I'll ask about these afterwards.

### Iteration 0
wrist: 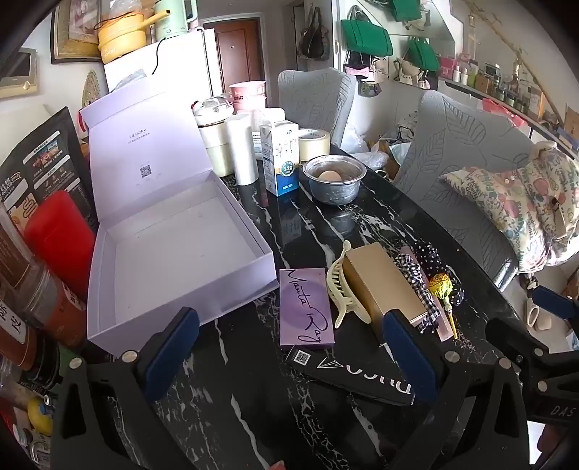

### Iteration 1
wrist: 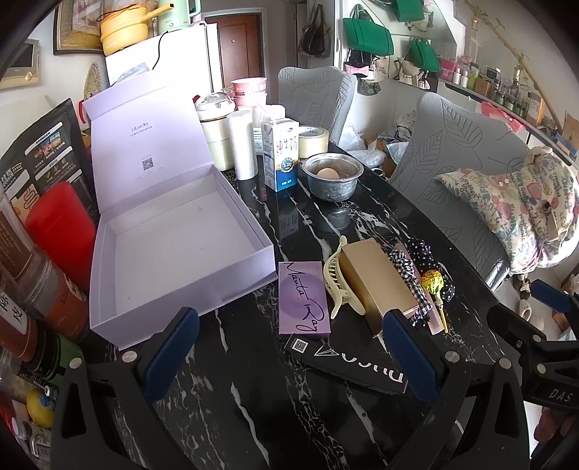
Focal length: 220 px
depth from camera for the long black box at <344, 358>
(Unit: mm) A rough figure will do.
173 mm.
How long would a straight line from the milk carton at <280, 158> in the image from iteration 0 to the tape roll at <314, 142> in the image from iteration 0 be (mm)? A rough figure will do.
154 mm.
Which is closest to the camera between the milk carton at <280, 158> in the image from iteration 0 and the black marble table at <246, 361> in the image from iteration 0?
The black marble table.
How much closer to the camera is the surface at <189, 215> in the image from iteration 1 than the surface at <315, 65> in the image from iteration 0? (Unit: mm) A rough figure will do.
1394 mm.
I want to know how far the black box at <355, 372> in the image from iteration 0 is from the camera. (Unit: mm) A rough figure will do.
156 mm.
